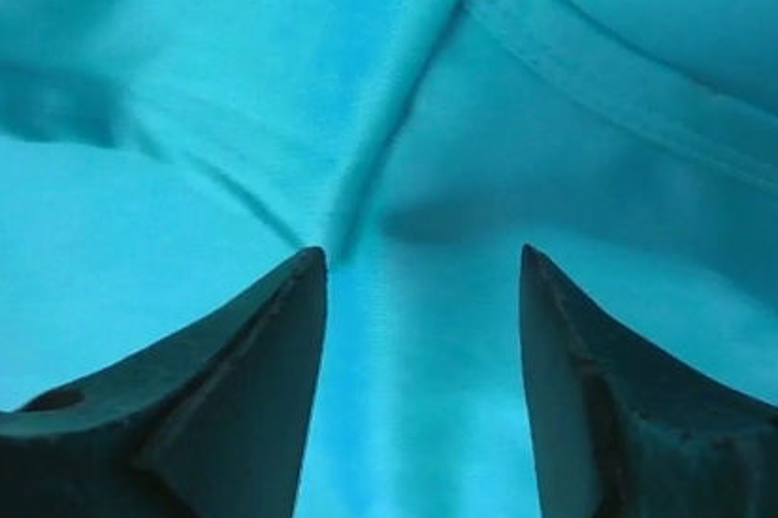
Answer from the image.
How far is the stitched hem near (714, 127) from the end effector fingertips? Answer in metres. Just the number.
0.063

